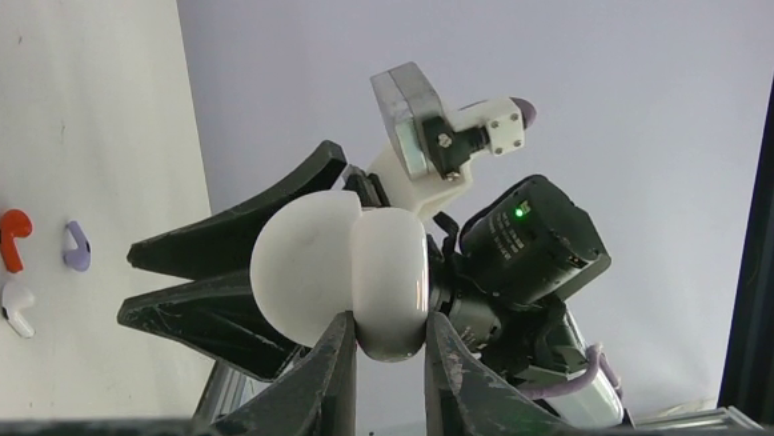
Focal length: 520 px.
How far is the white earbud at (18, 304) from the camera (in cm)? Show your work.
Physical span ≈ 2.6 cm
Edges: (18, 282), (18, 332)
Span in the image = 332 - 282 = 50 px
Depth = focal length × physical span / span in the image = 520 × 2.6 / 50 = 27.0 cm
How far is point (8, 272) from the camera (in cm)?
26.6
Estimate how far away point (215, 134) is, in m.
0.753
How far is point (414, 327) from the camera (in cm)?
13.3
